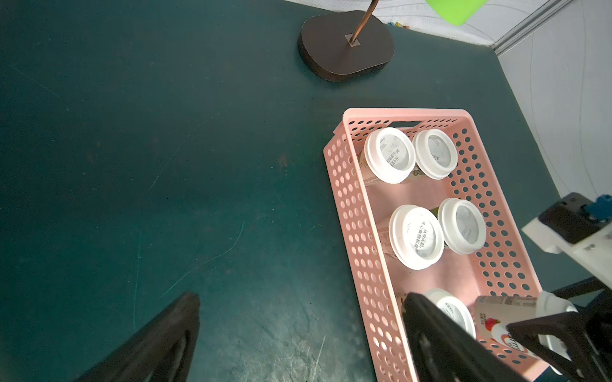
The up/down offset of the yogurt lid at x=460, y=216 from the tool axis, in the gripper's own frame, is 8.0cm down.
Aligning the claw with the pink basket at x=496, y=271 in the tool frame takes 30.6cm to the right and 17.9cm down.
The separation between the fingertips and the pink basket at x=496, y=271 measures 39.8cm.
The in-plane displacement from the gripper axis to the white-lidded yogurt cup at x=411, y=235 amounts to 13.3cm to the right and 8.3cm down.
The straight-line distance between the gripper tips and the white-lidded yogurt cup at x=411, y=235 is 21.5cm.
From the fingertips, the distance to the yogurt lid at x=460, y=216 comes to 29.0cm.
